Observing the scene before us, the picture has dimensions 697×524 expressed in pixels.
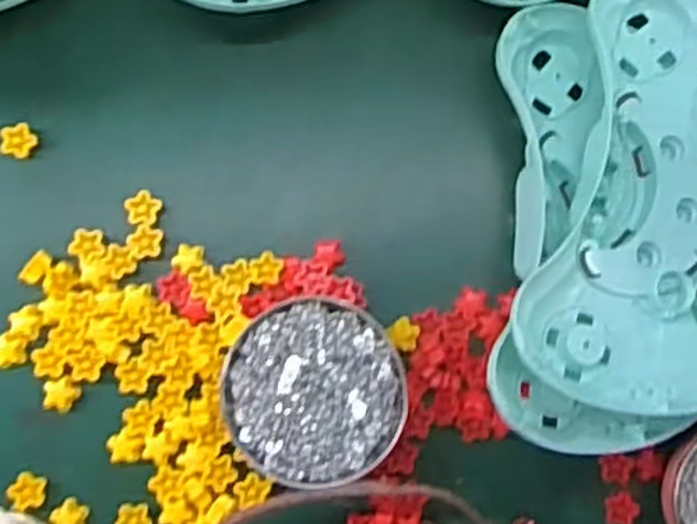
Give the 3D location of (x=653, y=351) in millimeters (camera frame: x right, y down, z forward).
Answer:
(220, 65, 622)

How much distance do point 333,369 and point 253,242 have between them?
0.400 feet

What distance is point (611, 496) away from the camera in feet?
2.207

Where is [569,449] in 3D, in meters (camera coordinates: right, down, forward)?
(0.154, 0.131, 0.605)

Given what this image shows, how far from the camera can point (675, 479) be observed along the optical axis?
64.2 cm

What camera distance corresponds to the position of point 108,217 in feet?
2.292

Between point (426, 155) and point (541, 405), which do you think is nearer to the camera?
point (541, 405)

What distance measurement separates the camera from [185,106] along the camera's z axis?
2.347 feet

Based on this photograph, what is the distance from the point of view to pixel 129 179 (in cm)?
70.5

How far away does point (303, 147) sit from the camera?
708 millimetres

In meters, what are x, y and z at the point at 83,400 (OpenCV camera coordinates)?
(-0.203, 0.106, 0.678)

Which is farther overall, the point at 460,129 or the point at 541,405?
the point at 460,129

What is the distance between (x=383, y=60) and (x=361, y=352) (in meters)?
0.241

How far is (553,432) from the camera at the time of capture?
61.0cm

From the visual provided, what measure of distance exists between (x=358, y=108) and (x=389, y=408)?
0.798 feet

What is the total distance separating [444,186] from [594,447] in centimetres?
23.3

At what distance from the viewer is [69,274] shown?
683 millimetres

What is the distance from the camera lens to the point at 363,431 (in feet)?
2.121

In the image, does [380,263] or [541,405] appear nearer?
[541,405]

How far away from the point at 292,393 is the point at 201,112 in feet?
0.798

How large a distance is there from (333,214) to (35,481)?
0.994 feet
